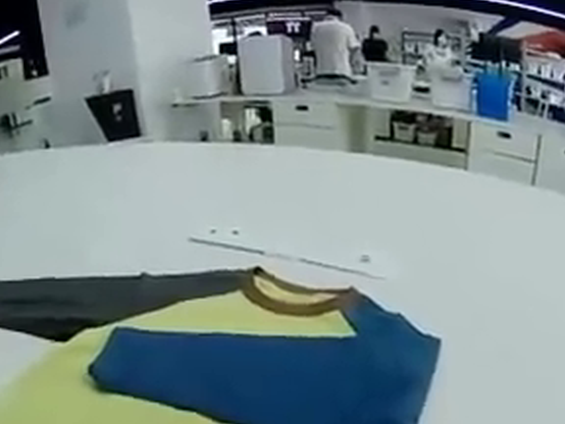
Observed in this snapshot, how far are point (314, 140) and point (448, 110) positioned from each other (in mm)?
822

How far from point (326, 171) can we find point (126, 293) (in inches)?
22.97

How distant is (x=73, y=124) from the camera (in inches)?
119.95

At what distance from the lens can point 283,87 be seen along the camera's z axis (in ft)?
8.292

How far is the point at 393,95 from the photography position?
2.300m

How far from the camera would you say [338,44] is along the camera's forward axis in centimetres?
427.8

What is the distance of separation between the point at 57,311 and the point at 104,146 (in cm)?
112.9

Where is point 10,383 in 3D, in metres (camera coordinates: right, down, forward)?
(-0.265, 0.160, 0.315)

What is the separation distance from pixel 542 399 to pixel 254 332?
0.296 m

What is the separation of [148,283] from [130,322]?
8.6 cm

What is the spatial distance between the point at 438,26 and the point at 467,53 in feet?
3.018

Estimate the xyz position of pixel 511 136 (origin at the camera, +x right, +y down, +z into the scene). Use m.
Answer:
(1.250, -0.473, 2.000)

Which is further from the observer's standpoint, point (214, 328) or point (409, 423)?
point (214, 328)

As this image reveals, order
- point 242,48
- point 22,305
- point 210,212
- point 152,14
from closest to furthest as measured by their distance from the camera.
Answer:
point 22,305, point 210,212, point 242,48, point 152,14

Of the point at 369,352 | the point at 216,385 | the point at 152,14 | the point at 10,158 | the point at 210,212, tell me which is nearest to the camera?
the point at 216,385

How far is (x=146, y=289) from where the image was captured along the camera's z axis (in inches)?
18.59

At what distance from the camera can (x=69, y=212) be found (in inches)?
30.26

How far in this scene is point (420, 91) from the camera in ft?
8.398

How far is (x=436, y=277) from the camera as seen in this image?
502 millimetres

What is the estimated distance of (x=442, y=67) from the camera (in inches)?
86.30

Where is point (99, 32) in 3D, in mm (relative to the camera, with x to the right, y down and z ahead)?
(-1269, -1429, 2701)

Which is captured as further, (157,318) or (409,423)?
(157,318)

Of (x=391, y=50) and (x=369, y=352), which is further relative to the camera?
(x=391, y=50)
